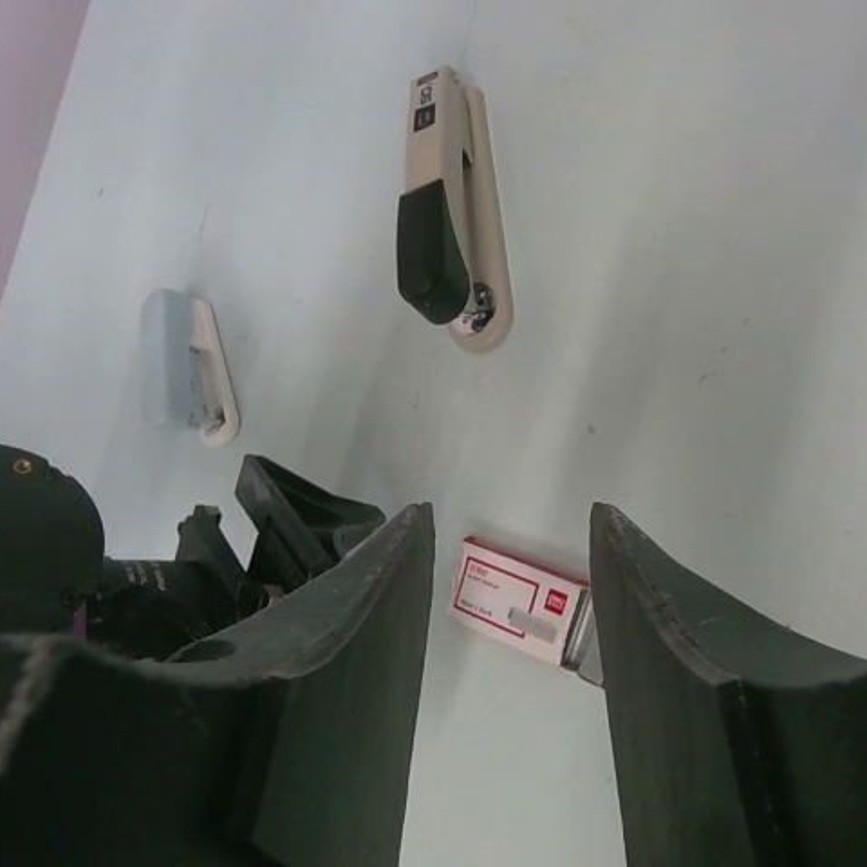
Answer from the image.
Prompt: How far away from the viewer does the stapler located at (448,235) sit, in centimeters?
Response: 32.2 cm.

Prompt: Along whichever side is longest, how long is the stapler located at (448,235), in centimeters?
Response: 14.2 cm.

